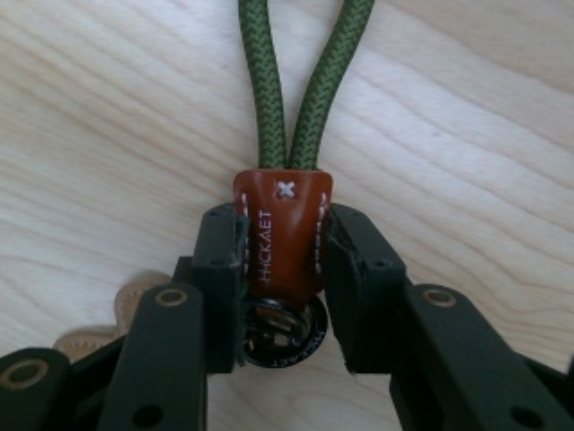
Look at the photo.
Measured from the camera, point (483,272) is 4.7 inches away.
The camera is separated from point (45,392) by 2.0 inches.
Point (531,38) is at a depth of 4.3 inches.
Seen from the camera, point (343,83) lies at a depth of 4.2 inches.
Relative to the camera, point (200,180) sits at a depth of 4.2 inches.
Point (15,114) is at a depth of 3.8 inches.
